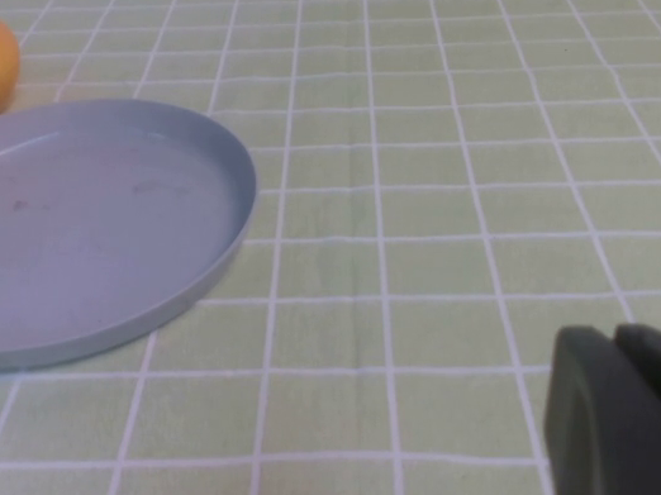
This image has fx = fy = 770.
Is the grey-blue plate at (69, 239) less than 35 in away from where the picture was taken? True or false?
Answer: True.
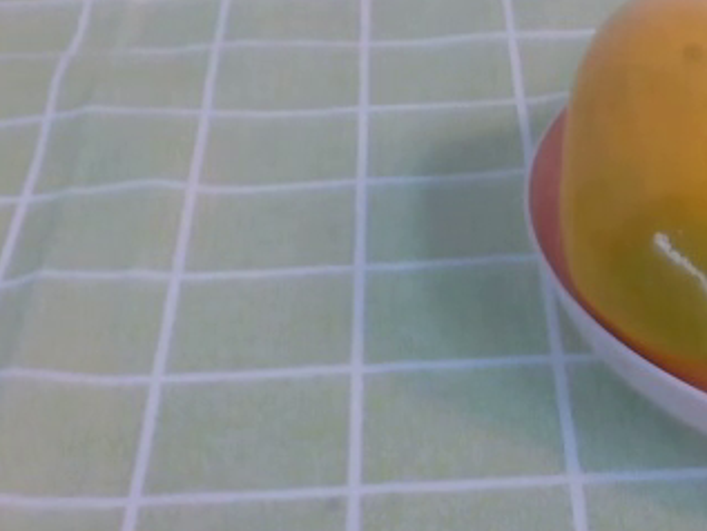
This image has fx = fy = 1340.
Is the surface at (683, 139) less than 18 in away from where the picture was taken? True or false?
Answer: True.
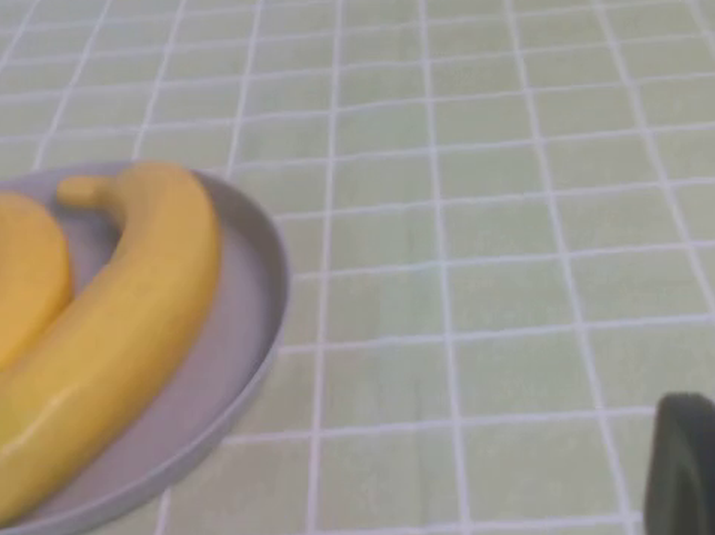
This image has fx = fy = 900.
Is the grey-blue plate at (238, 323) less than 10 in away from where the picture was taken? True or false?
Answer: False.
